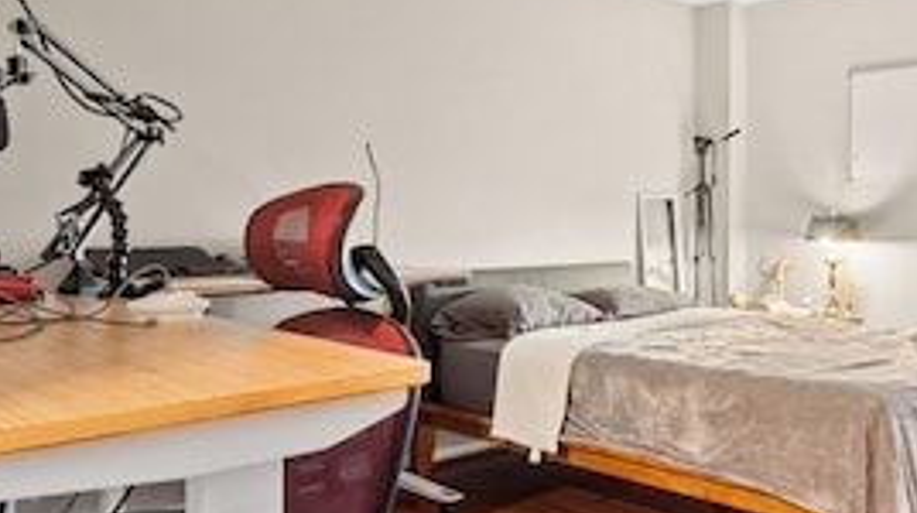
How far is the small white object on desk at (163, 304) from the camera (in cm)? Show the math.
Edges: (125, 304), (210, 304)
Actual size ≈ 14.3 cm
Size in pixels = 210 − 125 = 85 px
Focal length ≈ 930 px
Distance from the camera = focal length × actual size / size in pixels = 930 × 14.3 / 85 = 156.5 cm
